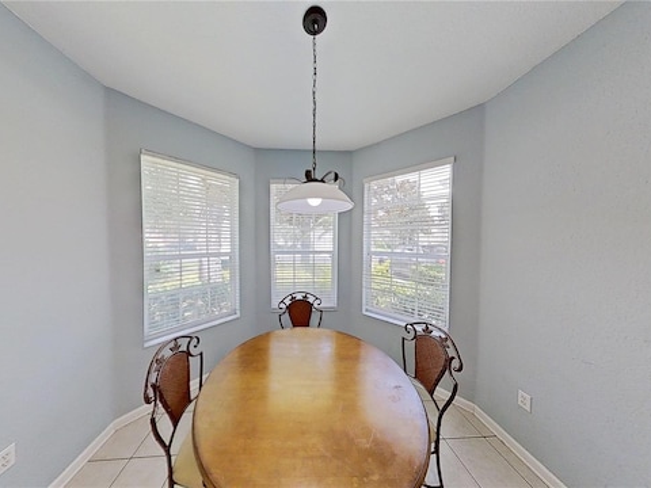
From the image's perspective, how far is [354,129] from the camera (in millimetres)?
2847

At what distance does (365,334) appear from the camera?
3.37 m

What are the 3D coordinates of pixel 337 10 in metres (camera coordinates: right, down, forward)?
(0.04, -1.15, 1.39)

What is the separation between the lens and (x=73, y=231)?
166 centimetres

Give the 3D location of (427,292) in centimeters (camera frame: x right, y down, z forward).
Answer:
(97, 47, 286)

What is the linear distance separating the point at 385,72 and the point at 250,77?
921 millimetres

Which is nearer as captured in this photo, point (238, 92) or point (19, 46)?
point (19, 46)

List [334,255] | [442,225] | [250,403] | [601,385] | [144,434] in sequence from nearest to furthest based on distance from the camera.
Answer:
1. [250,403]
2. [601,385]
3. [144,434]
4. [442,225]
5. [334,255]

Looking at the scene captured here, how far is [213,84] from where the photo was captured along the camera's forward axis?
196 cm

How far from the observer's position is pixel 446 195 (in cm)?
272

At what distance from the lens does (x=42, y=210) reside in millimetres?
1440

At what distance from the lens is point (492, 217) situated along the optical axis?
237cm

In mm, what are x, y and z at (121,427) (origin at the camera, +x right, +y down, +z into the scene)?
(-1597, 1425, 2028)

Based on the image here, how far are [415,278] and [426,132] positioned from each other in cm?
145

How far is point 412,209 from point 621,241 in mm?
1602

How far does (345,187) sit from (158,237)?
2.17 metres

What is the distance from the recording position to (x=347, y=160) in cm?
351

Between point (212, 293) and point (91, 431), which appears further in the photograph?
point (212, 293)

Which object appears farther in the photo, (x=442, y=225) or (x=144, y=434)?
(x=442, y=225)

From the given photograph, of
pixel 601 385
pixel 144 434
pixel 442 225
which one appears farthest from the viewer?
pixel 442 225

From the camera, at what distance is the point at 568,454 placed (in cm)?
173

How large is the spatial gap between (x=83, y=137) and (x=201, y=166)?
100 cm

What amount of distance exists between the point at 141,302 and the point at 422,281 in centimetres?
259
